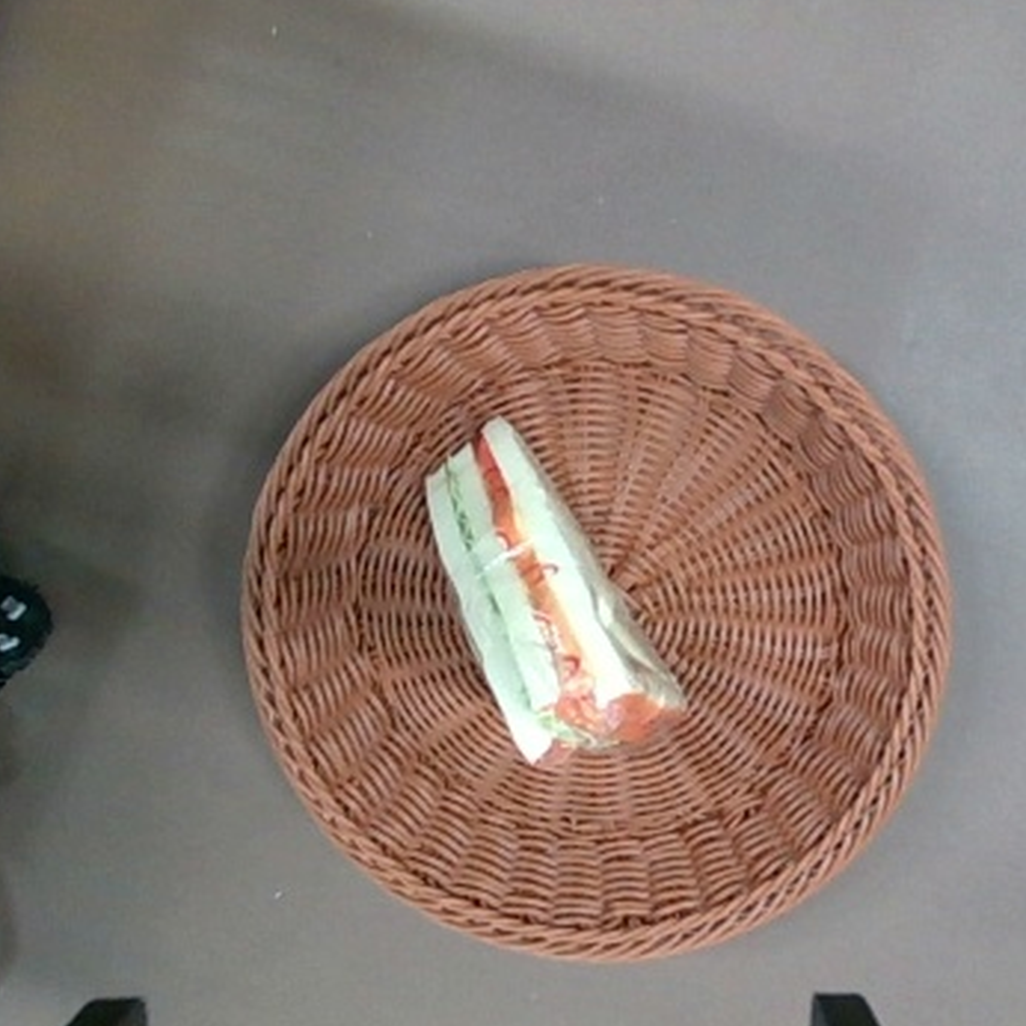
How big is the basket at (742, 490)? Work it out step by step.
Actual size ~ 29.3 cm
Edges: (348, 366), (843, 861)
Size in the image = sqrt((843 - 348)**2 + (861 - 366)**2) = 700 px
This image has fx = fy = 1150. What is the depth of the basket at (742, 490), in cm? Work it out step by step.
Distance from the camera = focal length * actual size / size in the image = 1150 * 29.3 / 700 = 48.1 cm
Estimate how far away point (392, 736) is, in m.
0.524
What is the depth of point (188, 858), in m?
0.556
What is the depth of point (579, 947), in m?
0.503
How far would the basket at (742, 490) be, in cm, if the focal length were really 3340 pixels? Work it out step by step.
Distance from the camera = focal length * actual size / size in the image = 3340 * 29.3 / 700 = 139.8 cm
